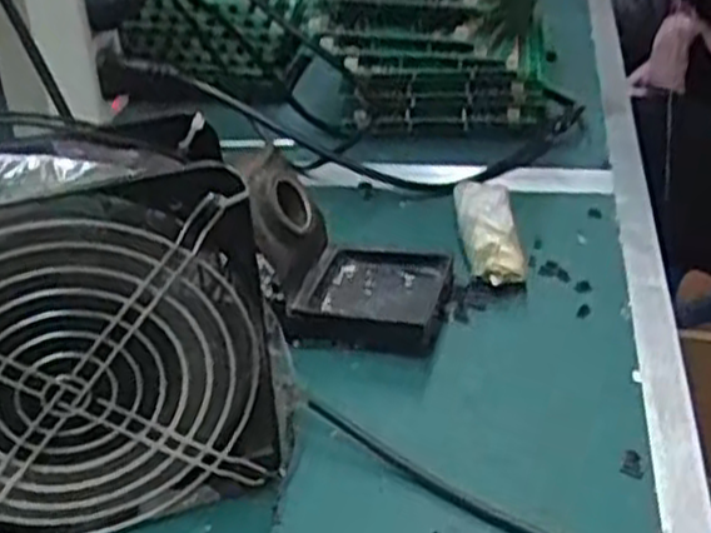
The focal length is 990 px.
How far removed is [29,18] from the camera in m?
0.589

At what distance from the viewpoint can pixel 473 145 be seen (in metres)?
0.645

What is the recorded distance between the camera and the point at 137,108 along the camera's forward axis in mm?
682

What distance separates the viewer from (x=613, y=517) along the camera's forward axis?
0.385 m

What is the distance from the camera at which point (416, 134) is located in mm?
656

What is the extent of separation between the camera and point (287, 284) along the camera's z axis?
0.482 metres

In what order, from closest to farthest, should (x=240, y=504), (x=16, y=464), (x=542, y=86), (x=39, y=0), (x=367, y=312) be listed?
(x=16, y=464), (x=240, y=504), (x=367, y=312), (x=39, y=0), (x=542, y=86)

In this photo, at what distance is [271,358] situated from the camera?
387 mm

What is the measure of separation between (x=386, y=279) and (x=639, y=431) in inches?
5.97

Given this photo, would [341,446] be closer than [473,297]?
Yes

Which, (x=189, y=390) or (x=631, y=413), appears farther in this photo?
(x=631, y=413)

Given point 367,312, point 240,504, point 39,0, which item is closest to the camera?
point 240,504

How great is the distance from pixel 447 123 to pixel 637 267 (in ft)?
0.588

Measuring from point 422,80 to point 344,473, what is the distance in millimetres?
308

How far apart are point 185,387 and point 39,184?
0.095m

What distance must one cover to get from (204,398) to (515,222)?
243 millimetres

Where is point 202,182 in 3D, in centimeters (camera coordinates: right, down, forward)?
(-5.2, -2.9, 33.4)

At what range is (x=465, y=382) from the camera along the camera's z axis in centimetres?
46.2

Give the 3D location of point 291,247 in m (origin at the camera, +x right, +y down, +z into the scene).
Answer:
(-0.031, -0.009, 0.481)

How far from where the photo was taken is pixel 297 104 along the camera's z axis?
0.679 m

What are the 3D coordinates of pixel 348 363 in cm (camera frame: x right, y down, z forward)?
(-0.3, 4.7, 47.6)

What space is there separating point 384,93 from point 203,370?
32.8 centimetres

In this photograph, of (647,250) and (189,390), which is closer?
(189,390)
